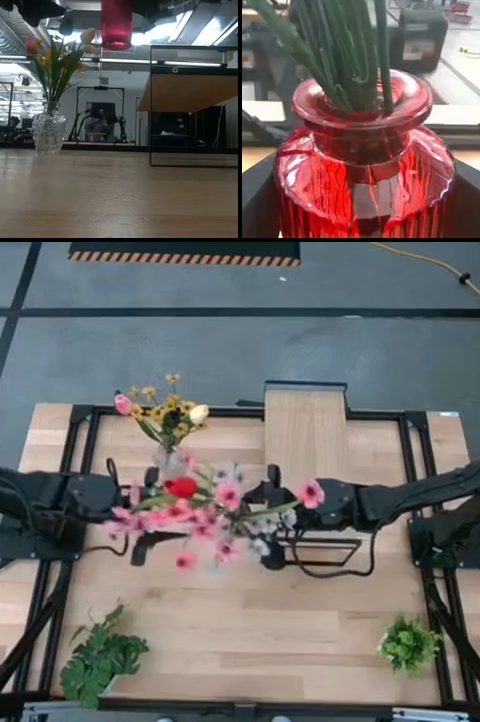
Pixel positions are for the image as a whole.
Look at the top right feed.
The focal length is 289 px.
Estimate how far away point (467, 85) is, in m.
3.00
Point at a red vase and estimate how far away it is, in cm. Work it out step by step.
Location: (363, 163)
Opposite edges: (275, 174), (453, 174)
Span in pixels = 453 - 275 = 178 px
Physical span: about 5.0 cm
Depth = focal length * physical span / span in pixels = 289 * 5.0 / 178 = 8.1 cm
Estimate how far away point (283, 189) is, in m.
0.08
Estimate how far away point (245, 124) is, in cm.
54.1
